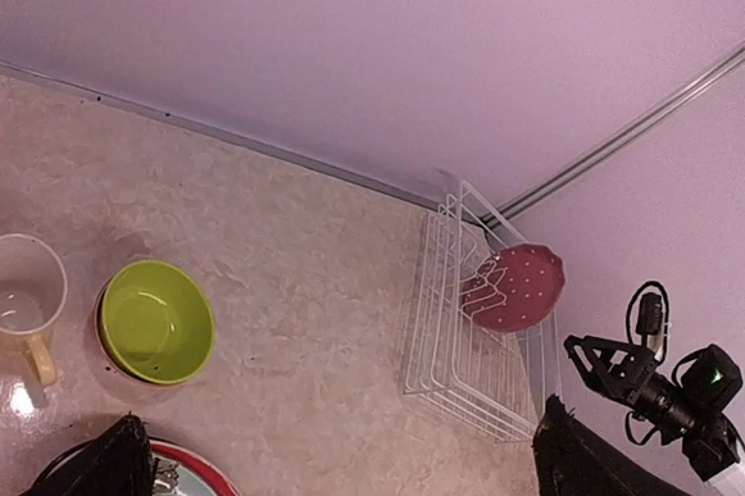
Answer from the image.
Question: Can you tell me the distance from the gripper's fingers to the lime-green bowl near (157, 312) in mm? Roughly is fine.
Answer: about 364 mm

